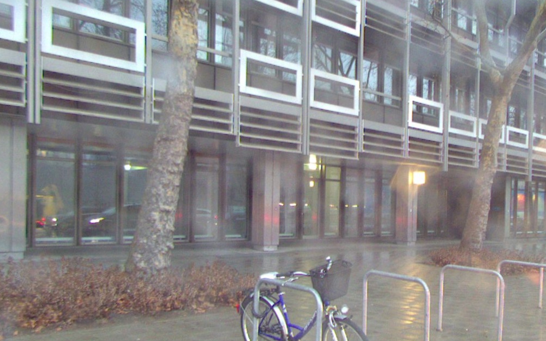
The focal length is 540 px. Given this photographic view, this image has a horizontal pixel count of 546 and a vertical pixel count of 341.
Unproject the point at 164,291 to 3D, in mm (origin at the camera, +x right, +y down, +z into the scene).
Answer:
(-1568, 1692, 7843)

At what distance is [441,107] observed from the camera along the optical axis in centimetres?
2097

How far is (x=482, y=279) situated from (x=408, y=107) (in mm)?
8938

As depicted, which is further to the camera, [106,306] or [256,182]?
[256,182]

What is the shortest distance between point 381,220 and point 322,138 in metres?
11.1

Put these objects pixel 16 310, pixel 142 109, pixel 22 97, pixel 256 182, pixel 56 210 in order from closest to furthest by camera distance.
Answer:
pixel 16 310, pixel 22 97, pixel 142 109, pixel 256 182, pixel 56 210

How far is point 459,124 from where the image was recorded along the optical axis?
23.4 metres

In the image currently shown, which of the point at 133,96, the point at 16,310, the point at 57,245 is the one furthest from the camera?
the point at 57,245

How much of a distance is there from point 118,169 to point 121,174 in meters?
0.22

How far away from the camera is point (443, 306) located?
8.33 metres

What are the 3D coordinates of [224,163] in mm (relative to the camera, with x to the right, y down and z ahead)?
(-1940, -255, 22277)

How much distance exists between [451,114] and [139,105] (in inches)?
662

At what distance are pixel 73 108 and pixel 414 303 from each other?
8.08 meters

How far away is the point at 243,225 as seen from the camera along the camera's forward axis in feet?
76.8

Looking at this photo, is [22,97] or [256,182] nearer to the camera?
[22,97]

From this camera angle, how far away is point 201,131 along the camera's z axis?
49.4ft

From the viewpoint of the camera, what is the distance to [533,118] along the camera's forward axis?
25674 mm

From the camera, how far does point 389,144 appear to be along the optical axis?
18527 mm

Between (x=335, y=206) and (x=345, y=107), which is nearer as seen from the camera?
(x=345, y=107)

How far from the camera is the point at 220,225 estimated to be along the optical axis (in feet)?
62.8

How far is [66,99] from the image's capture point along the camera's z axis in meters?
12.8

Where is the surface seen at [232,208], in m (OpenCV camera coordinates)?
(-1.72, 1.60, 23.53)

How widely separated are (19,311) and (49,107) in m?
6.09
